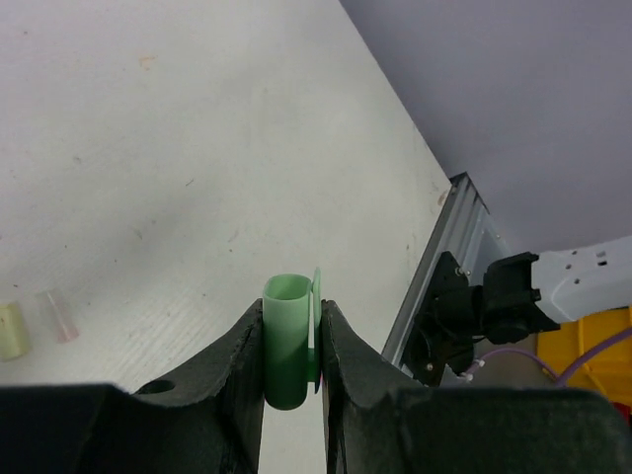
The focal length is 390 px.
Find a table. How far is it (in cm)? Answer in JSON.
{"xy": [197, 148], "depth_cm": 33.5}
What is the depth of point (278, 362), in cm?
11.7
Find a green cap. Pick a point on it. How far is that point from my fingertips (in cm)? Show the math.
Where the fingertips would meet: pixel (300, 303), depth ≈ 14.8 cm
Green cap: pixel (286, 346), depth ≈ 11.5 cm
Forward = object depth − fingertip depth = 11.5 − 14.8 = -3.3 cm
Right of the fingertips ≈ -0.2 cm
Down from the fingertips ≈ 0.7 cm
Straight-line distance = √(forward² + right² + down²) = √((-3.3)² + (-0.2)² + 0.7²) = 3.4 cm
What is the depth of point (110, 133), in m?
0.29
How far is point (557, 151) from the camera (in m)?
0.62
